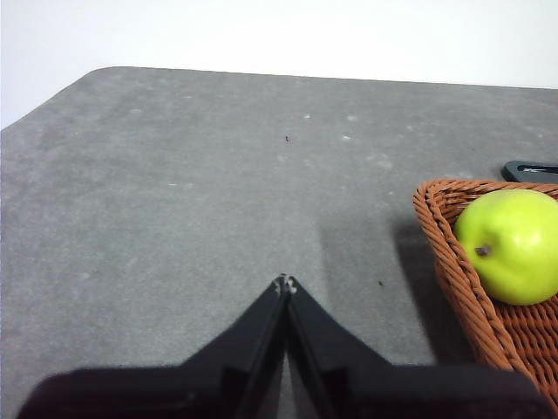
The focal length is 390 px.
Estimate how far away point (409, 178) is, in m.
0.431
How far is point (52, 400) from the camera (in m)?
0.052
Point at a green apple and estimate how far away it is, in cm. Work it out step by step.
Position in the image: (506, 230)
Endpoints: (506, 189), (506, 302)
Apparent size = 302 - 189 = 113 px
Actual size ≈ 7.0 cm
Depth = focal length · actual size / apparent size = 390 · 7.0 / 113 = 24.2 cm
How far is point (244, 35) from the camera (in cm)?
68.3
